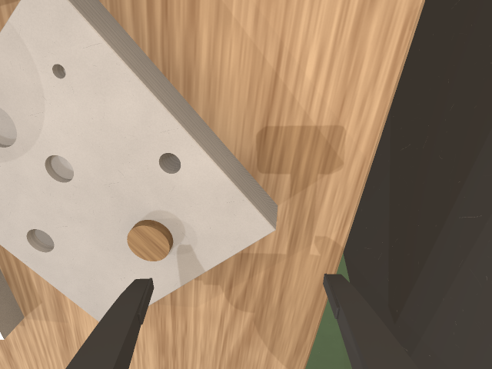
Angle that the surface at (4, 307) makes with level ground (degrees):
90
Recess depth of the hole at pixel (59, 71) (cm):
0.8
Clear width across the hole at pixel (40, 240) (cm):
1.9
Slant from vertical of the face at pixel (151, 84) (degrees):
1
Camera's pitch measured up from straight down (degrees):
28
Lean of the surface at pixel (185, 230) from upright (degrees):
90
